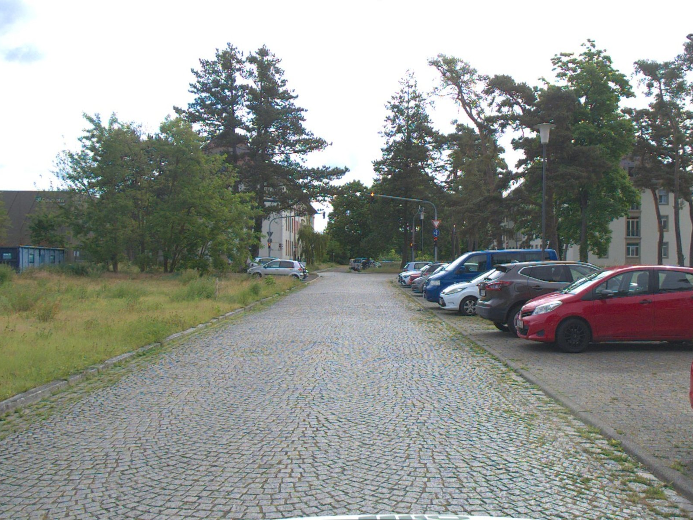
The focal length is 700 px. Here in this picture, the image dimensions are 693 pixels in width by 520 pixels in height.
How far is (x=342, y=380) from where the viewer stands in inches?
356

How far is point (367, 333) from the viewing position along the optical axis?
1475 cm

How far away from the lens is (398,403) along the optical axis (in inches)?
297

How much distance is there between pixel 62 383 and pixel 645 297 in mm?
9520

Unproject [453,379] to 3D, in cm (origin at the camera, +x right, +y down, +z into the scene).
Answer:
(141, 151, 918)

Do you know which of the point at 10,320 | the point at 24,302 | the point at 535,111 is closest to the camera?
the point at 10,320

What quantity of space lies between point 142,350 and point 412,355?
4.60m

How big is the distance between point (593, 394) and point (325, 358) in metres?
4.32

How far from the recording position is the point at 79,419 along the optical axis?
7.14 metres

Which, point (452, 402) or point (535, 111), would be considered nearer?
point (452, 402)

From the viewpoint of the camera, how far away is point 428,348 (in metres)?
12.5

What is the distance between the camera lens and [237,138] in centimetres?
6250

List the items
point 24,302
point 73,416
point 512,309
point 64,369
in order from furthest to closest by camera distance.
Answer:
point 24,302
point 512,309
point 64,369
point 73,416

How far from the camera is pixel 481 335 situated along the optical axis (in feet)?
50.2

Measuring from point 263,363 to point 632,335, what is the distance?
6530 mm

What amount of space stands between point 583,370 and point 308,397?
4627 mm

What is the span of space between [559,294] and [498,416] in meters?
6.17

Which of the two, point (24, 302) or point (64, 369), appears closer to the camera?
point (64, 369)

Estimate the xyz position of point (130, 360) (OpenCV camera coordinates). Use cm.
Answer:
(-345, 154, 1135)

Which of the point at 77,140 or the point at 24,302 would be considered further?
the point at 77,140

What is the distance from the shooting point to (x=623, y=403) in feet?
26.0

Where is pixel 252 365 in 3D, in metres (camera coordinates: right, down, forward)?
(-1.39, 1.49, 10.46)

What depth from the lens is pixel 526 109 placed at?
49167 millimetres
